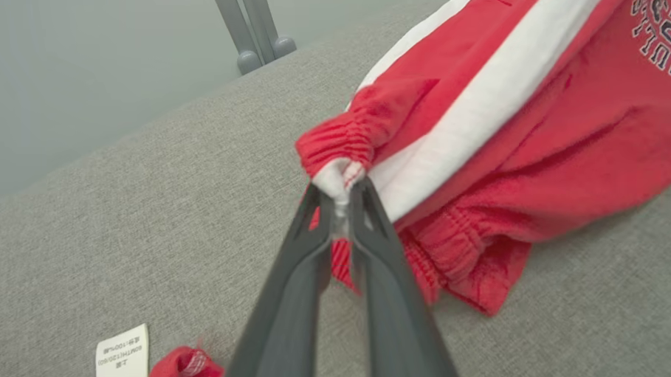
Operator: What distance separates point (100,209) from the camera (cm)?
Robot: 25.2 cm.
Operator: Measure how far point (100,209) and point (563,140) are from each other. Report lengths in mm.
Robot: 283 mm.
